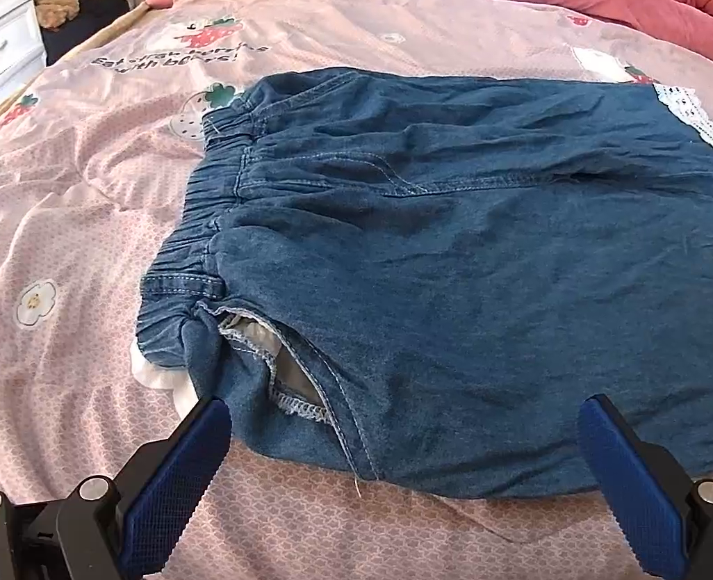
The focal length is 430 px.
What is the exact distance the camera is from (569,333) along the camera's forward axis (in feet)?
0.60

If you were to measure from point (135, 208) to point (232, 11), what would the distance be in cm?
50.7

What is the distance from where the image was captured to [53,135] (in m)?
0.32

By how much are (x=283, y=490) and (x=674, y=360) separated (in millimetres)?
196

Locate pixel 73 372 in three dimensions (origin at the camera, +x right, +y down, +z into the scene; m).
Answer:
(-0.150, 0.043, 0.187)

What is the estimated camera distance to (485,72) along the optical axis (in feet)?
1.30

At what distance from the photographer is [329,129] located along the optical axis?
10.60 inches

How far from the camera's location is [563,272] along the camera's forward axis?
0.21 m

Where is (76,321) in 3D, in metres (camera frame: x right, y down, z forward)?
(-0.160, 0.018, 0.205)

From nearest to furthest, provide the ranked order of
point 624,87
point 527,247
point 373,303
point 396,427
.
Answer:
1. point 396,427
2. point 373,303
3. point 527,247
4. point 624,87

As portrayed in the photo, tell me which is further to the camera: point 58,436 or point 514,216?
point 514,216

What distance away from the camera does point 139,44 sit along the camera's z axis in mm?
509

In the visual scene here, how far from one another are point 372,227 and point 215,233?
0.08 metres

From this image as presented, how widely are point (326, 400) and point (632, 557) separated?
160 mm

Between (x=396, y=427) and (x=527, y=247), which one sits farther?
(x=527, y=247)

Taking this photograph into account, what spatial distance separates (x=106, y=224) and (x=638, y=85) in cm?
53.7

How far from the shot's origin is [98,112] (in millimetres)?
358

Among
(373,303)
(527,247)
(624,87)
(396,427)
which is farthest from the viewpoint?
(624,87)

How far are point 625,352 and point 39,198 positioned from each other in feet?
1.35

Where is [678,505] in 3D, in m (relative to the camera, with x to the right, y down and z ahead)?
(0.057, 0.040, 0.054)

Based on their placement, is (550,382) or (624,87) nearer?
(550,382)

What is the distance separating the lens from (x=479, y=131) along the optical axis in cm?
27.1

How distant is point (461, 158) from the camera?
0.847ft
